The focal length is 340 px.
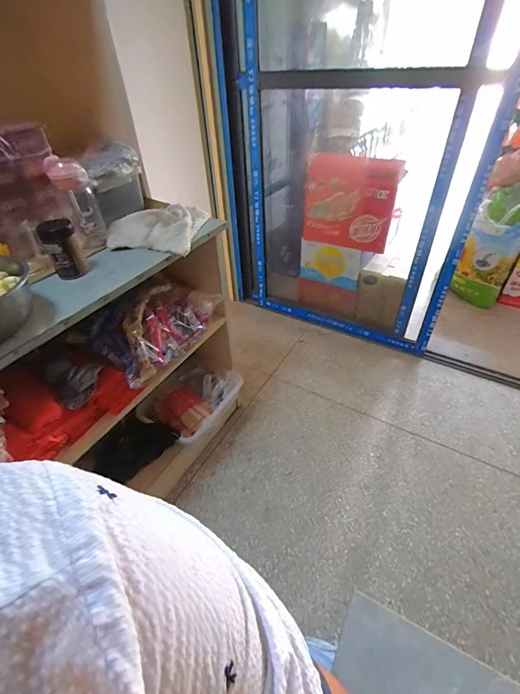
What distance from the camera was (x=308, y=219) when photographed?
155.5cm

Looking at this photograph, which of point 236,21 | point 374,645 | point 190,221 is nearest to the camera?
point 374,645

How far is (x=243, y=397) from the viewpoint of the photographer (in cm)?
143.6

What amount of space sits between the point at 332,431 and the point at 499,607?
658 millimetres

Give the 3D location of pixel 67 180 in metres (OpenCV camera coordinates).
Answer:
(-0.414, -0.358, 0.726)

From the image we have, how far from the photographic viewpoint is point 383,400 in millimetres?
1428

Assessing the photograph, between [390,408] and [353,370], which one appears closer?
[390,408]

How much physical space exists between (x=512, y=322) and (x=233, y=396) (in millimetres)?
1572

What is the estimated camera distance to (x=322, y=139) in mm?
2029

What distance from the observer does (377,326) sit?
1675mm

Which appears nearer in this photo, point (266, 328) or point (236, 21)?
point (236, 21)

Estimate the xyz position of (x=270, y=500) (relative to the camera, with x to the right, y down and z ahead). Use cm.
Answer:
(3.4, 51.3, 112.7)

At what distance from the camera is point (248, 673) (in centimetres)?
16.8

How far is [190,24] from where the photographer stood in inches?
51.54

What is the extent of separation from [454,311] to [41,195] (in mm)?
1924

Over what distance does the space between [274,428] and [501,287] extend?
1.52 m

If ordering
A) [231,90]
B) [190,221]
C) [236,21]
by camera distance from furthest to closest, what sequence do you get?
1. [231,90]
2. [236,21]
3. [190,221]

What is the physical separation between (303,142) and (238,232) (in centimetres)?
65.8

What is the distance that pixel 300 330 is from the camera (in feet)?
5.86

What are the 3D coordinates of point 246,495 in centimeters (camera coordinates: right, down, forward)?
(-4.5, 50.3, 114.8)

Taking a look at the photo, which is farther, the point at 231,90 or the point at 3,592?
the point at 231,90

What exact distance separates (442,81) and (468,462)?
1.29 metres

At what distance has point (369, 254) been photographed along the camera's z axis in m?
1.58
